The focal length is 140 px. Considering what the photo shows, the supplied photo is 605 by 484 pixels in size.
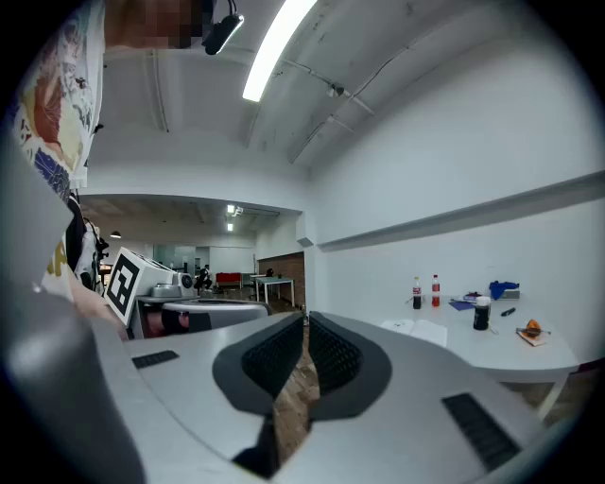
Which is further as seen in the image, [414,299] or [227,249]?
[227,249]

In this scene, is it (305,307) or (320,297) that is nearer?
(320,297)

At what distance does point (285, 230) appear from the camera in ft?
13.44

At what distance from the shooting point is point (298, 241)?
115.14 inches

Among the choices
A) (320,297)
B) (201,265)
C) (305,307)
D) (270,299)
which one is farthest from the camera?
(201,265)

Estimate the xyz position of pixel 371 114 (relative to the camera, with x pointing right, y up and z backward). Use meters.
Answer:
(0.955, 1.762, -1.480)

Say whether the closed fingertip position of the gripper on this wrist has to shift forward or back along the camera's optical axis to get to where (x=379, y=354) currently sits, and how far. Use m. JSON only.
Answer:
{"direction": "back", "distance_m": 0.052}

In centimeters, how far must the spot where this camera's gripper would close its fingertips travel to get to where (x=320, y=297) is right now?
266.3

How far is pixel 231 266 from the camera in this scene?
559.4 centimetres

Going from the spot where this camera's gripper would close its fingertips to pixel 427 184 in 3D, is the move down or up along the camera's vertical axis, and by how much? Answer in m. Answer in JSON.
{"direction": "up", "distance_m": 0.586}

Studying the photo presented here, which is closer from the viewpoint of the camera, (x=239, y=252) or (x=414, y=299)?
(x=414, y=299)

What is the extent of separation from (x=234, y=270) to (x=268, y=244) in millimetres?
1891

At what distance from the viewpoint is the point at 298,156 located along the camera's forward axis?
2.53 meters

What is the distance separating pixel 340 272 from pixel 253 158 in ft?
8.38

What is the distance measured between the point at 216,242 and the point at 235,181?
423.2cm

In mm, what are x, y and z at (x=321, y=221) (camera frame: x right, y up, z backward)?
(341, 370, -2527)

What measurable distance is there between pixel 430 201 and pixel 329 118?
1638 mm

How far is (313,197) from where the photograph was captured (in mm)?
2794

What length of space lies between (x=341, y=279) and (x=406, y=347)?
2.31 m

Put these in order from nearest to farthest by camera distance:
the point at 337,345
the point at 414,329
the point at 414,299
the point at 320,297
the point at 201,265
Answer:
the point at 337,345 < the point at 414,329 < the point at 414,299 < the point at 320,297 < the point at 201,265

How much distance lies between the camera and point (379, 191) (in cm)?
151.0

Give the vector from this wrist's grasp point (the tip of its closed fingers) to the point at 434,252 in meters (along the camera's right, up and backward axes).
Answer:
(1.261, -0.046, -0.981)

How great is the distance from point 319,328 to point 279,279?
4.09 metres

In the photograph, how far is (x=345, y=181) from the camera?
2011mm

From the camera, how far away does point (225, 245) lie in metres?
5.62

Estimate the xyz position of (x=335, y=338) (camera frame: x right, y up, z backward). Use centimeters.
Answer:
(2.0, -6.0, -7.8)

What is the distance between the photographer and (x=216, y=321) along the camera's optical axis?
0.11m
